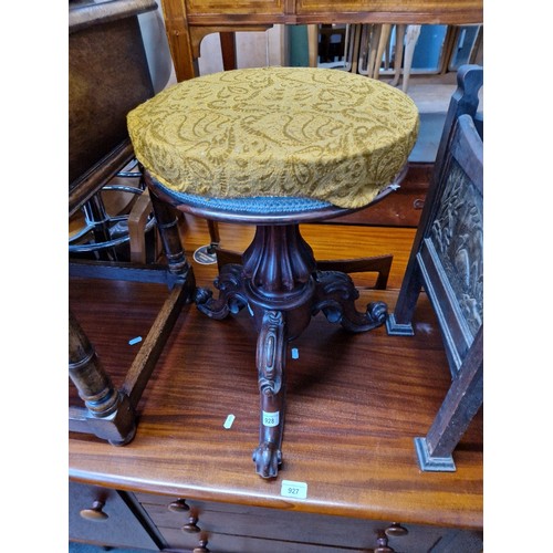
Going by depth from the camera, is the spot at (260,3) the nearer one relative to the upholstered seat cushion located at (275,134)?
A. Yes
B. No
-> B. No
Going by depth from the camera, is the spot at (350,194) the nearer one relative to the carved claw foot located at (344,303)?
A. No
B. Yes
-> B. Yes
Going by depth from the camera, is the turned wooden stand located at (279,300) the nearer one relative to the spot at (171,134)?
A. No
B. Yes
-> A. No
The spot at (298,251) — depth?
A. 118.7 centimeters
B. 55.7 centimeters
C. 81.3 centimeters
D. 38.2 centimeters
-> C. 81.3 centimeters
